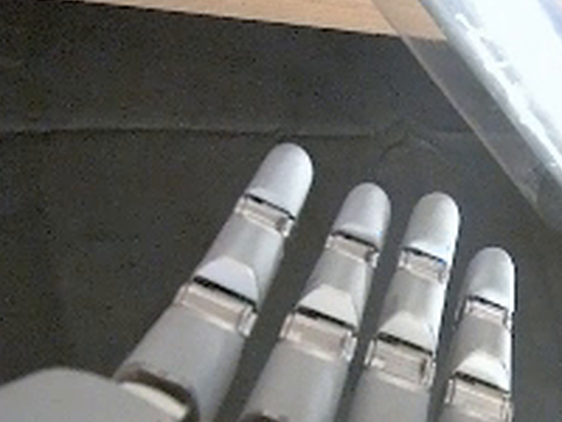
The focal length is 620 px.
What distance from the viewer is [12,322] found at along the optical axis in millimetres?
467

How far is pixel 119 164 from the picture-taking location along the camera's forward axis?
0.532m

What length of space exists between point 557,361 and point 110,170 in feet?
1.274

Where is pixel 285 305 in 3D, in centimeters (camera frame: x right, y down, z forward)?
(0.5, 6.8, 48.8)

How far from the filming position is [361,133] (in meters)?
0.580

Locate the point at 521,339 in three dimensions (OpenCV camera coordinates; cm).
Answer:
(20.5, 9.9, 50.0)

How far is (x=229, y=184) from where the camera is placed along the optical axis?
536 millimetres

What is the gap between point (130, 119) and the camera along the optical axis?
55.2 centimetres

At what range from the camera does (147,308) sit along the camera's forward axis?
479 mm

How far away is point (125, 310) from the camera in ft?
1.563

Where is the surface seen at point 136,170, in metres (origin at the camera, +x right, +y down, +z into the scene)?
(-0.105, -0.024, 0.531)

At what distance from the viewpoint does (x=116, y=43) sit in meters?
0.584

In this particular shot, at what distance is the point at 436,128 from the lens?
597mm
